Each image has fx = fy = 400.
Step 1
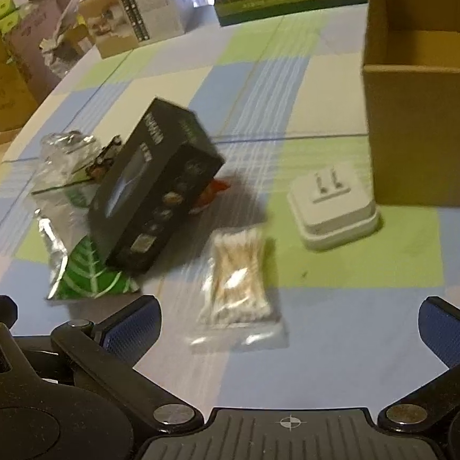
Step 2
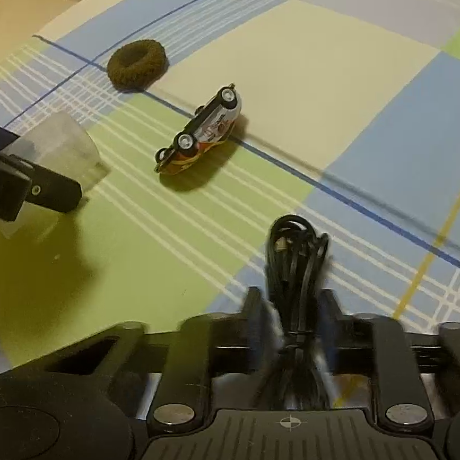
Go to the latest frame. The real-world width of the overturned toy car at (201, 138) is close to 2 centimeters.
